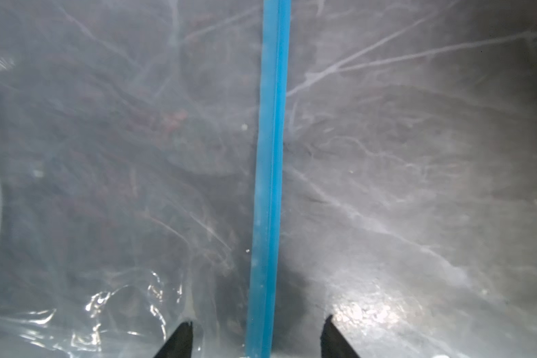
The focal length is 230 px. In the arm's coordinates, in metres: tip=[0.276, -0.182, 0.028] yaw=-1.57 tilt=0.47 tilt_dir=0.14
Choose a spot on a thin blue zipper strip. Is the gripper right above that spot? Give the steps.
Thin blue zipper strip: at (267, 157)
Going straight down, the gripper lands at: (262, 315)
Offset right in the picture ≈ 0.002 m
Offset up in the picture ≈ 0.071 m
Picture right, in the arm's axes = (cos(yaw), sin(yaw)) = (cos(-1.57), sin(-1.57)) = (0.001, -1.000)
Picture up, in the arm's axes = (-sin(yaw), cos(yaw)) = (1.000, 0.001)
Move = offset right · picture right + offset up · picture up = 0.002 · (0.001, -1.000) + 0.071 · (1.000, 0.001) = (0.071, -0.002) m
New position = tip + move = (0.276, -0.182) + (0.071, -0.002) = (0.347, -0.184) m
Length of the move = √(0.071² + (-0.002)²) = 0.071 m
Lined up (within 0.02 m)? 0.071 ≥ 0.02, so no
